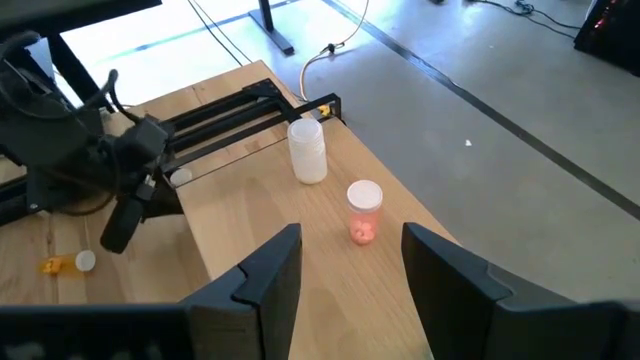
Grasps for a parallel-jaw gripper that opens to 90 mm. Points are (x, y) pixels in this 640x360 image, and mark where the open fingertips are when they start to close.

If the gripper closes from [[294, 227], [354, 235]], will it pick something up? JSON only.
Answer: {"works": false, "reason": "finger_hits_object"}

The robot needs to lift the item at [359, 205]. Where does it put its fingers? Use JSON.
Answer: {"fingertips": [[333, 211], [391, 218]]}

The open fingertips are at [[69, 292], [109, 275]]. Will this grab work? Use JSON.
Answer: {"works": false, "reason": "misses"}

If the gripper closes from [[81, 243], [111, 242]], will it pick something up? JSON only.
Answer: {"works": false, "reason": "misses"}

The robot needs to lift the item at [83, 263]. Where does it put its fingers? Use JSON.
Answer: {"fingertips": [[72, 262], [103, 261]]}

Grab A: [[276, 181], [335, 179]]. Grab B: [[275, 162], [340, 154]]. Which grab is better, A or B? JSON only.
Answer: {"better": "B", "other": "misses"}

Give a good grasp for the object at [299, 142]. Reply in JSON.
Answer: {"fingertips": [[279, 151], [335, 152]]}

